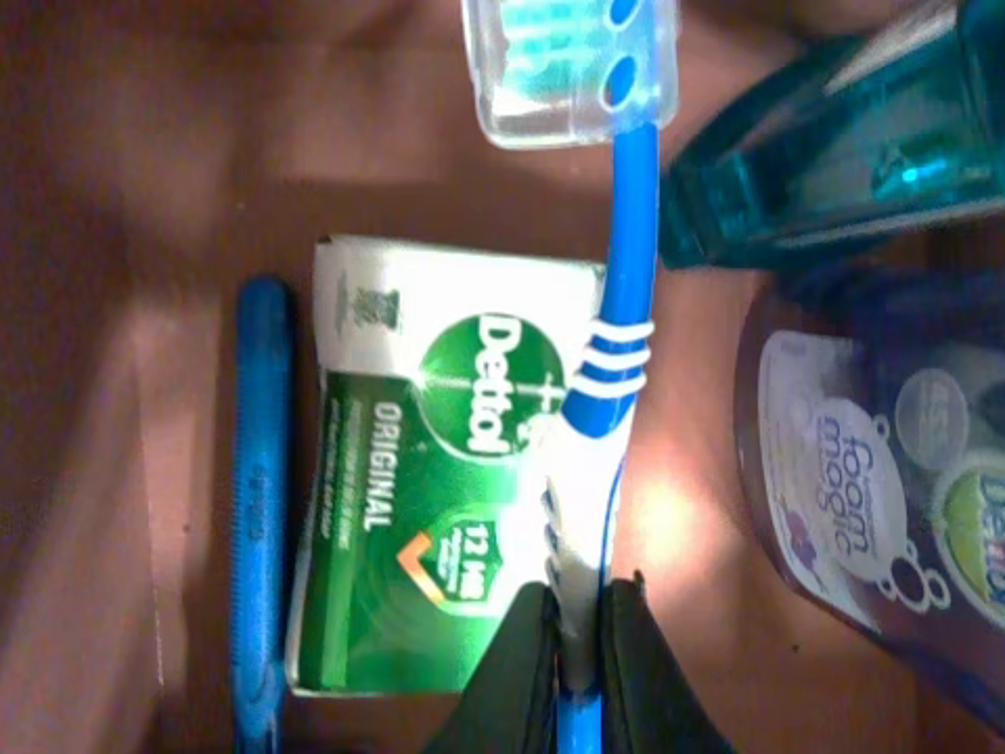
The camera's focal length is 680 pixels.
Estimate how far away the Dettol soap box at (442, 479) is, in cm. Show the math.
Physical span ≈ 8.3 cm
Endpoints: (427, 691), (459, 250)
Apparent span = sqrt((459 - 427)^2 + (691 - 250)^2) = 442 px
Depth = focal length * physical span / apparent span = 680 * 8.3 / 442 = 12.8 cm
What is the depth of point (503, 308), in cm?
12.7
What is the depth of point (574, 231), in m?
0.158
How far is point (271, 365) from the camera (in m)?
0.135
